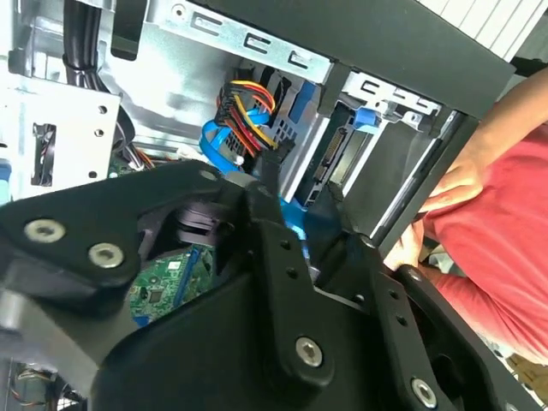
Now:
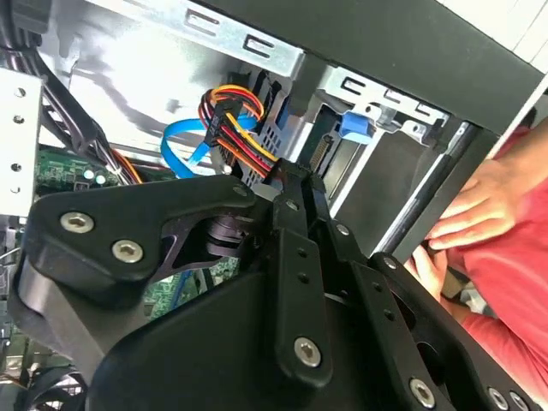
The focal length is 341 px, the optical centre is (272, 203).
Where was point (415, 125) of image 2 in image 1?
[413, 115]
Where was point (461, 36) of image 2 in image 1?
[454, 42]
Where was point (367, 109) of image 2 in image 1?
[377, 104]
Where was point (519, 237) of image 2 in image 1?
[483, 202]
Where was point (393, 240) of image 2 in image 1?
[394, 213]
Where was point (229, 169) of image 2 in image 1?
[241, 159]
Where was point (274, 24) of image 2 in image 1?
[314, 41]
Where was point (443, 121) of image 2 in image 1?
[436, 111]
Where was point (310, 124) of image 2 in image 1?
[327, 119]
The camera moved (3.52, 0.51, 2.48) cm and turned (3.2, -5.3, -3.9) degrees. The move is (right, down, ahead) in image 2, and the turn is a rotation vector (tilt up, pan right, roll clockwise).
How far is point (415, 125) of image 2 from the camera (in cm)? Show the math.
Match in image 1: (413, 115)
Lens distortion: small
With the camera's turn undone = (413, 115) rotated by (-3.2, 5.3, 3.9) degrees = (455, 143)
Disparity in x = 455 − 415 = 40 px
Pixels from centre = 455 − 272 = 183 px
Depth = (focal length × move right − pixels from centre × move ahead) / disparity = (341 × 3.52 − 183 × 2.48) / 40 = (1200.32 − 453.84) / 40 = 746.48 / 40 = 18.7 cm
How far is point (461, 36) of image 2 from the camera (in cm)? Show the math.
Match in image 1: (454, 42)
Lens distortion: small
With the camera's turn undone = (454, 42) rotated by (-3.2, 5.3, 3.9) degrees = (502, 70)
Disparity in x = 502 − 461 = 41 px
Pixels from centre = 502 − 272 = 230 px
Depth = (focal length × move right − pixels from centre × move ahead) / disparity = (341 × 3.52 − 230 × 2.48) / 41 = (1200.32 − 570.4) / 41 = 629.92 / 41 = 15.4 cm
